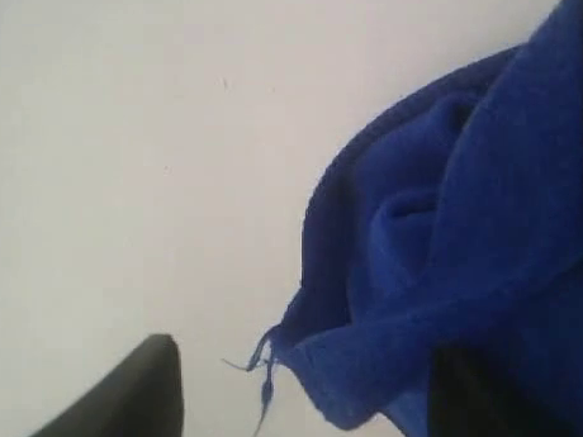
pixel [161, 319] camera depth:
0.368 m.
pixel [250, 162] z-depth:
0.304 m.
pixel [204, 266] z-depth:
0.337 m.
